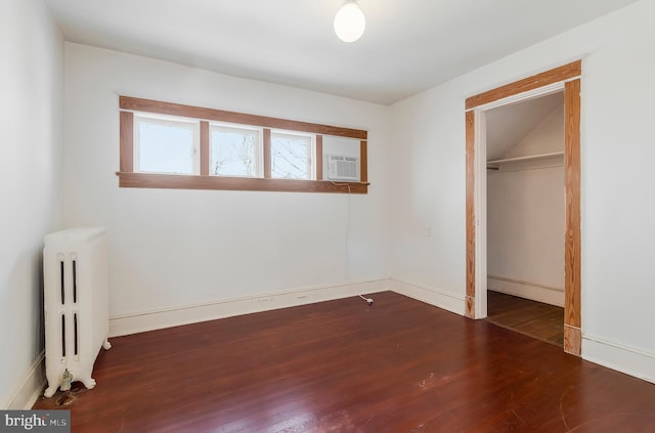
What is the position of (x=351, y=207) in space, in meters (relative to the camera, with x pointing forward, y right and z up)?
(4.03, 0.32, 0.12)

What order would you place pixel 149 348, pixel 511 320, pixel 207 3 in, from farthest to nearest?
pixel 511 320 > pixel 149 348 > pixel 207 3

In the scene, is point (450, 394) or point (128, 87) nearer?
point (450, 394)

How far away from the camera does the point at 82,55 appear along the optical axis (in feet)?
8.73

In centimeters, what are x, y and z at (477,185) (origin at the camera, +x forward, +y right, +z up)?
(319, 156, 32)

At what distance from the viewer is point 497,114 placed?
3531 millimetres

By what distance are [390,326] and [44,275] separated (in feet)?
8.85

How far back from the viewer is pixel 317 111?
3770 millimetres

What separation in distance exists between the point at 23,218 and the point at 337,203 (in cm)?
286

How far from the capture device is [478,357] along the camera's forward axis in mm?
2355

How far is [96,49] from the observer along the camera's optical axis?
2.71 meters

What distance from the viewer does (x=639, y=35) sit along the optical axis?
2.10 meters

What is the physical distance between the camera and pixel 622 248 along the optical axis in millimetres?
2178

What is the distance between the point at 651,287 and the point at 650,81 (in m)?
1.37

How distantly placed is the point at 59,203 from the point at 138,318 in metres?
1.19

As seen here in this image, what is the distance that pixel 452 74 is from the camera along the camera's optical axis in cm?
328

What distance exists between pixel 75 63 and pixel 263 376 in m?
3.01

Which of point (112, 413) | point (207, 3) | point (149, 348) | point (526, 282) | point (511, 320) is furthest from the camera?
point (526, 282)

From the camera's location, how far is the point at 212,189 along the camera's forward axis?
125 inches

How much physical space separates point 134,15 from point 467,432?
3400 mm

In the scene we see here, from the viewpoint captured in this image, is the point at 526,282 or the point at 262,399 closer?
the point at 262,399

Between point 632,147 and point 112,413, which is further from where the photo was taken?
point 632,147

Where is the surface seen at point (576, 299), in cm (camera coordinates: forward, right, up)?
(241, 195, -65)
